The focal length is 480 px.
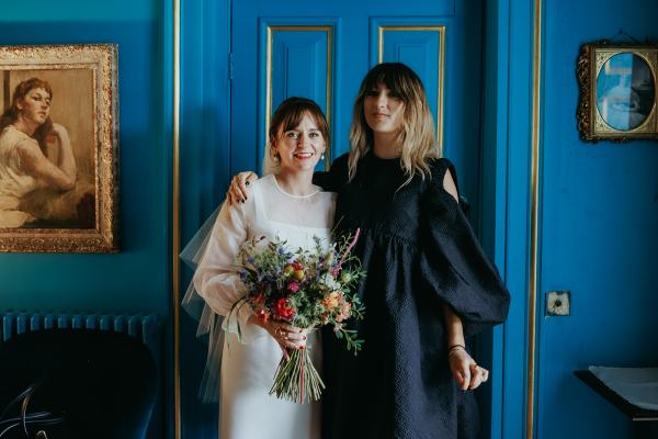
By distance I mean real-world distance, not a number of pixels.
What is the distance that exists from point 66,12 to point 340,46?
1184 mm

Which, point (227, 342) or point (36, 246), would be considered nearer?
point (227, 342)

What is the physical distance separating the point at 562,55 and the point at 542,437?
1.57m

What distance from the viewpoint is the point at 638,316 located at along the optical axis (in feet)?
6.48

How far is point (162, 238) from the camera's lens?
2.08m

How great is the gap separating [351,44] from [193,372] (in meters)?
1.56

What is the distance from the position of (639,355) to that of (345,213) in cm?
140

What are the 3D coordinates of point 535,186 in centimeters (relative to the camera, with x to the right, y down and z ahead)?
(84, -14, 194)

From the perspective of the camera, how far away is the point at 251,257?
1.44 m

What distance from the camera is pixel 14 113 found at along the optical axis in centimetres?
205

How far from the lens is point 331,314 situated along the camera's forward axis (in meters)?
1.34

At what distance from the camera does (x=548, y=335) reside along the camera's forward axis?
1.99 metres

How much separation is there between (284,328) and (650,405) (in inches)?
50.2

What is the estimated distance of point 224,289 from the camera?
58.9 inches

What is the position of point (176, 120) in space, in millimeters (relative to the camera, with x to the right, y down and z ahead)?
(-631, -410, 1982)

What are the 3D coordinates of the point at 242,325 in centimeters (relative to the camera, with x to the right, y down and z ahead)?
(-27, 33, 149)

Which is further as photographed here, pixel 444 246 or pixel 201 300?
pixel 201 300

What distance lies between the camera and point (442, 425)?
155 centimetres

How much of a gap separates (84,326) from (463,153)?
5.79 ft

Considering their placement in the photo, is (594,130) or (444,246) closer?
(444,246)

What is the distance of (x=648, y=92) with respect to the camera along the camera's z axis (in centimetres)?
193
